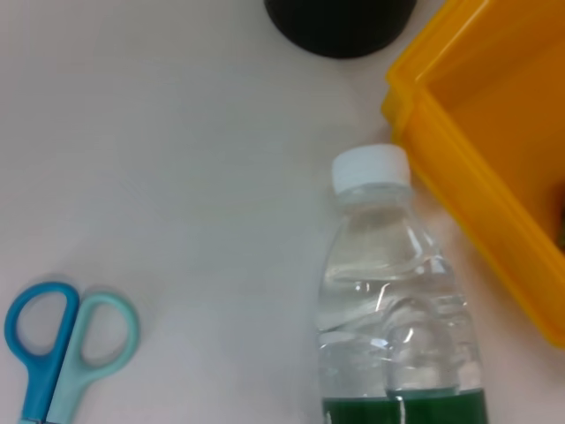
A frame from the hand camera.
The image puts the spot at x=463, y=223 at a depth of 23.0 centimeters.
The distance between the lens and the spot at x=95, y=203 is 24.5 centimeters.
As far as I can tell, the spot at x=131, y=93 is 26.2 centimeters from the camera.
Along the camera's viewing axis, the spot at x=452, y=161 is 20.8 centimeters out.
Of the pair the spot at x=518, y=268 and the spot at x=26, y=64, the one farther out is the spot at x=26, y=64.
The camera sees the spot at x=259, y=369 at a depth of 23.1 centimeters.
